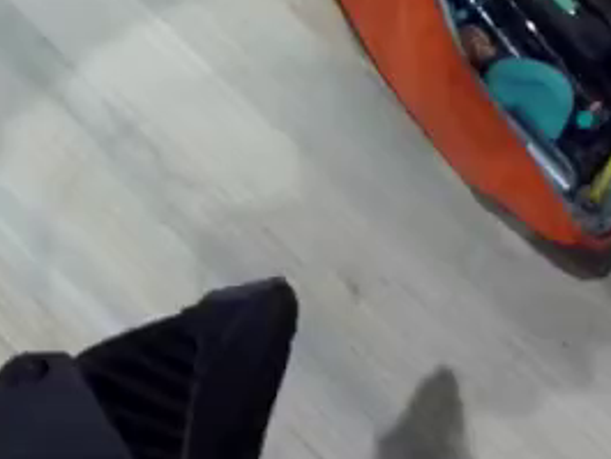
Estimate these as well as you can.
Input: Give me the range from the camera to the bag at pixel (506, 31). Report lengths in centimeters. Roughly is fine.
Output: 35 centimeters
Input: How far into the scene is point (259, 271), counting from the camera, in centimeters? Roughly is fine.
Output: 39 centimeters
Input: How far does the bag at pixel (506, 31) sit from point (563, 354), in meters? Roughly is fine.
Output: 0.14 meters
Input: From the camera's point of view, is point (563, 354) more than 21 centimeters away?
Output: yes
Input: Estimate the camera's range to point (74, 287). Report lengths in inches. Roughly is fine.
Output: 16 inches
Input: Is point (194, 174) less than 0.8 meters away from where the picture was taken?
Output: yes
